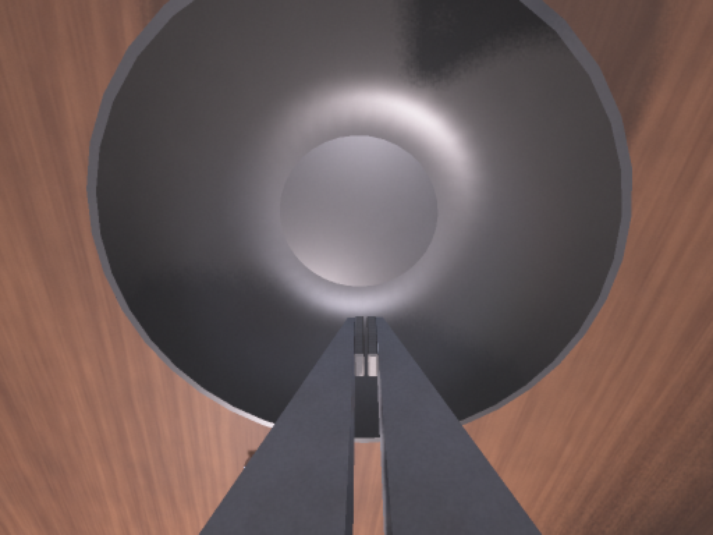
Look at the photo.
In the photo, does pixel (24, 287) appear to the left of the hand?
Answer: yes
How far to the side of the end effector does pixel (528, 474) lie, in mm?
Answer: right 115 mm
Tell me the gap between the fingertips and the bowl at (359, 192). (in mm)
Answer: 77 mm
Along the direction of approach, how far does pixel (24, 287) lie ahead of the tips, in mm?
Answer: 83 mm
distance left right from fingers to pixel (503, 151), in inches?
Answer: right 2.1 in
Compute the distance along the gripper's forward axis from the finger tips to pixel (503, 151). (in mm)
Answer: 60 mm
